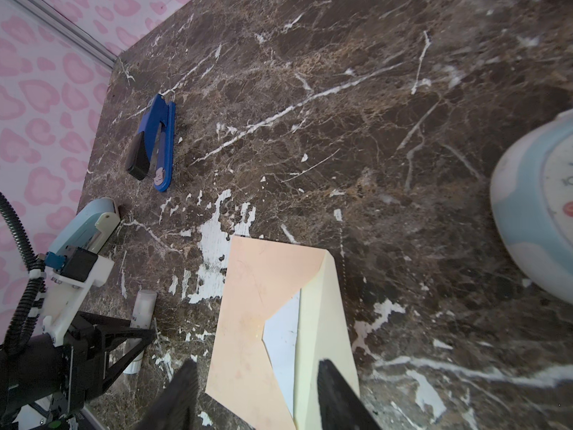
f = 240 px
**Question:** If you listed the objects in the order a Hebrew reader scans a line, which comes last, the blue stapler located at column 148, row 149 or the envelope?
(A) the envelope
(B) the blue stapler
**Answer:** (B) the blue stapler

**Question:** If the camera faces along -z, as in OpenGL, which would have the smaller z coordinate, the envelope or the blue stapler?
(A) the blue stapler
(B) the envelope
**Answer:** (A) the blue stapler

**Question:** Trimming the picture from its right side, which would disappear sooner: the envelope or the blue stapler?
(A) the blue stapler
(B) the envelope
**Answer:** (B) the envelope

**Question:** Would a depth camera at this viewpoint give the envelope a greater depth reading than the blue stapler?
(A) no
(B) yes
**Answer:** (A) no

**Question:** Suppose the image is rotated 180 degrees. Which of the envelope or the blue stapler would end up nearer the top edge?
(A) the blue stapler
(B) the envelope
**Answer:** (B) the envelope

